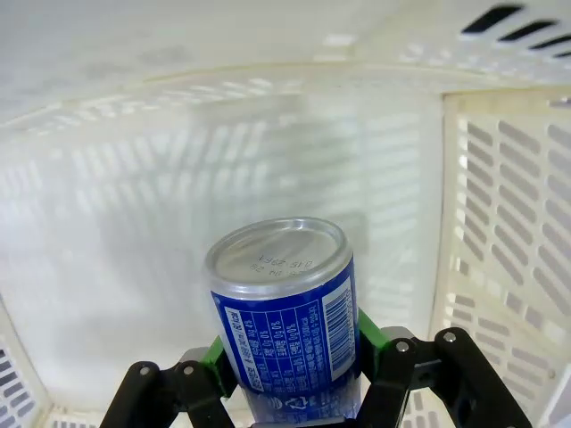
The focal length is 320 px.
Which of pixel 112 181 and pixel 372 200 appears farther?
pixel 372 200

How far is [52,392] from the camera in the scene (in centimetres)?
21.5

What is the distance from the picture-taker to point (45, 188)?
173mm

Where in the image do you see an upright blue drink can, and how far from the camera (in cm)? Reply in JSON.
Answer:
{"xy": [285, 312], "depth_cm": 9.2}

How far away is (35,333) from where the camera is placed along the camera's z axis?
19.8cm

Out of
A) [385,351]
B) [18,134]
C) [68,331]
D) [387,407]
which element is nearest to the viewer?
[387,407]

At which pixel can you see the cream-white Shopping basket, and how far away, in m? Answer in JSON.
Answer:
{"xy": [500, 224], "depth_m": 0.158}

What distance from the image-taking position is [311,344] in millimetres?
97

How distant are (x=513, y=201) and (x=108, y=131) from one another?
23.5cm

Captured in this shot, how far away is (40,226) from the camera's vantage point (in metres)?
0.179

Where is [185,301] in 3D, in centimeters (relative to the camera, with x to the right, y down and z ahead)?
(-6.7, 5.5, 20.5)

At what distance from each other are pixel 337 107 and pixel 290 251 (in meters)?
0.111

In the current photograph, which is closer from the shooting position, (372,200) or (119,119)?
(119,119)

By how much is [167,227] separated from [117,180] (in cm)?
4.3

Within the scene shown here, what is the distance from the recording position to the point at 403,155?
0.195m

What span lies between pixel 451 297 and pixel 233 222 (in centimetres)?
16.4

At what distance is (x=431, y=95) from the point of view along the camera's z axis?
184mm

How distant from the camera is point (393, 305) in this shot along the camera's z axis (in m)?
0.226

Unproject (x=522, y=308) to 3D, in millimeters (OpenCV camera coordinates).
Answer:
(130, 49, 140)
